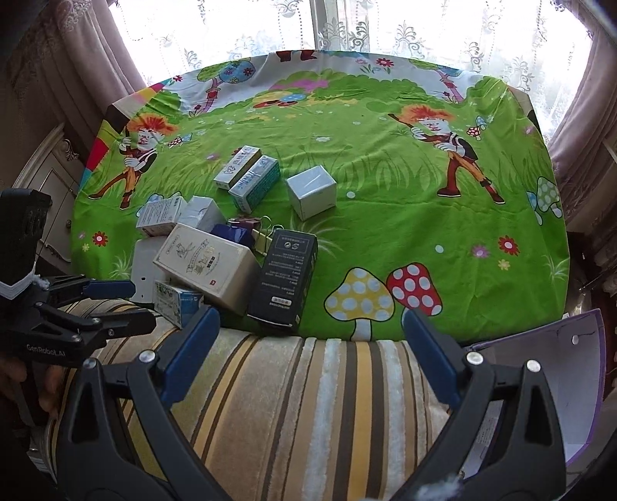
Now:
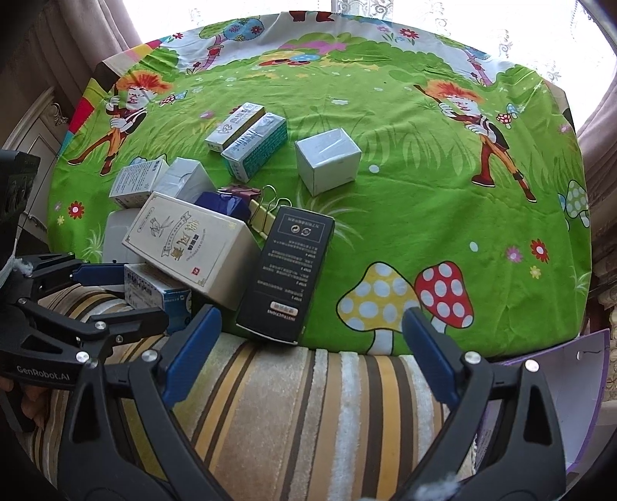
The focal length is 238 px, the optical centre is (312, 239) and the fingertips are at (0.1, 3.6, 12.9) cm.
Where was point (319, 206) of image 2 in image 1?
[308, 228]
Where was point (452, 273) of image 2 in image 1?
[419, 272]
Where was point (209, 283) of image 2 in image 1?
[223, 290]
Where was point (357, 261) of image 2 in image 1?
[339, 268]
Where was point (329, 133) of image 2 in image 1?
[312, 170]
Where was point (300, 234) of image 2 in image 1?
[291, 248]
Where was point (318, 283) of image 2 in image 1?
[308, 286]
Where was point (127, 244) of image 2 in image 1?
[158, 263]
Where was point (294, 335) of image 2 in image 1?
[289, 320]
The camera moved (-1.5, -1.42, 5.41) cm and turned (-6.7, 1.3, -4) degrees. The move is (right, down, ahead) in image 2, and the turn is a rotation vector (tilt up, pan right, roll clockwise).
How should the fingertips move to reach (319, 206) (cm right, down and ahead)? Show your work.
Match in image 1: (308, 228)
Lens distortion: small
Corrected for the turn = (308, 228) rotated by (6.7, -1.3, 4) degrees = (304, 199)
Parallax in x = 304 - 319 = -15 px
Pixels from centre = 304 - 312 = -8 px
Depth = (focal length × move right - pixels from centre × move ahead) / parallax = (238 × (-1.5) - (-8) × 5.41) / (-15) = (-357 - (-43.28)) / (-15) = -313.72 / (-15) = 20.9 cm
Right of the camera = (x - centre x) × depth / focal length = (319 - 312) × 20.9 / 238 = 0.6 cm
Down from the camera = (y - centre y) × depth / focal length = (206 - 239) × 20.9 / 238 = -2.9 cm
From the fingertips = (right, down, depth) - fingertips = (0.6, -2.9, 20.9) - (0.1, 3.6, 12.9) = (0.5, -6.5, 8.0) cm
Would closing now pinch that exact spot? no
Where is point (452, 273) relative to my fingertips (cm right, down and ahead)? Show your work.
Match in image 1: (419, 272)
Lens distortion: too large to triangulate
Estimated depth ≈ 17.2 cm
Right of the camera ≈ 11.6 cm
Down from the camera ≈ 2.8 cm
From the fingertips = (right, down, depth) - fingertips = (11.6, 2.8, 17.2) - (0.1, 3.6, 12.9) = (11.5, -0.8, 4.3) cm
Would closing now pinch that exact spot? no
